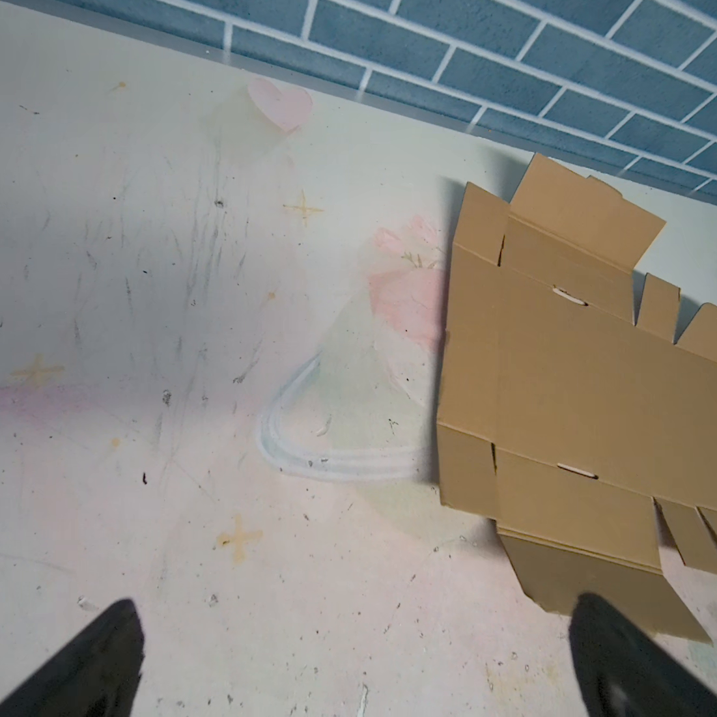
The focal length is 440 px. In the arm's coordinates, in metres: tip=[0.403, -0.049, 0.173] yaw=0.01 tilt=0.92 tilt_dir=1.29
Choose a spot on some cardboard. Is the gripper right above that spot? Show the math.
Cardboard: pixel (598, 422)
Going straight down, the gripper lands at: (239, 585)
Error right in the picture: about 0.273 m
Error up in the picture: about 0.106 m
Picture right, in the arm's axes = (cos(yaw), sin(yaw)) = (cos(0.01), sin(0.01)) = (1.000, 0.010)
Picture up, in the arm's axes = (-sin(yaw), cos(yaw)) = (-0.010, 1.000)
Move = error right * picture right + error up * picture up = 0.273 * (1.000, 0.010) + 0.106 * (-0.010, 1.000) = (0.272, 0.109) m
Target = tip + move = (0.403, -0.049) + (0.272, 0.109) = (0.675, 0.060) m
Length of the move = sqrt(0.272^2 + 0.109^2) = 0.293 m
Lined up (within 0.02 m)? 0.293 >= 0.02, so no
